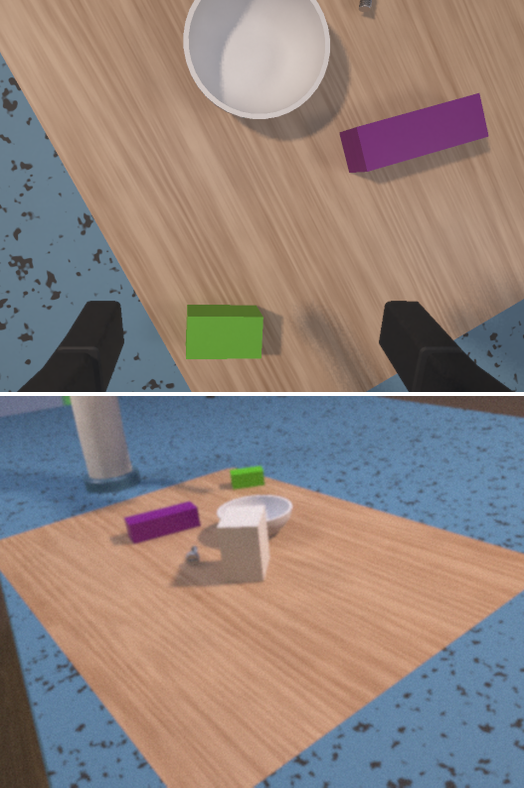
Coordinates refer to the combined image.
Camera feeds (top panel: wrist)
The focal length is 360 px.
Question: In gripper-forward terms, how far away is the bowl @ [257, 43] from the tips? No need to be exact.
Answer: Around 16 cm.

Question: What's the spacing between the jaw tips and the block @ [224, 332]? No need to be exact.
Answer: Around 12 cm.

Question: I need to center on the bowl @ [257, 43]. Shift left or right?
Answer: Right.

